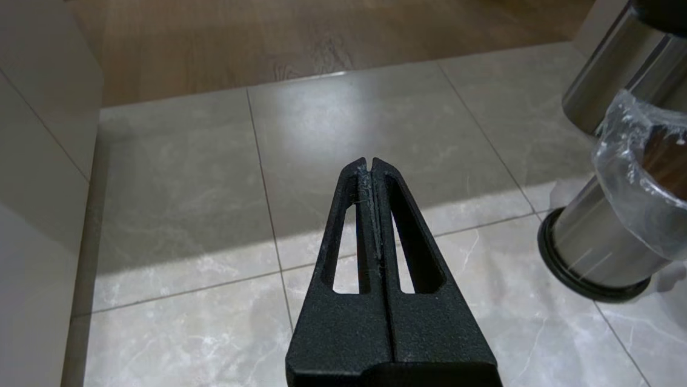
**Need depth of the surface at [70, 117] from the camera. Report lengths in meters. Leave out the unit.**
0.771

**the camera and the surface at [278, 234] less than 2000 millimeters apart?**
Yes.

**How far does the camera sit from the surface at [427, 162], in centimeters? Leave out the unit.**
102.5

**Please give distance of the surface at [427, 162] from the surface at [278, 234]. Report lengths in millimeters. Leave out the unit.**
424

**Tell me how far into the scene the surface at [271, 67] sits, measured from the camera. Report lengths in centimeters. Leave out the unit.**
125.0

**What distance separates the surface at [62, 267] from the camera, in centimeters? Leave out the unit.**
65.1

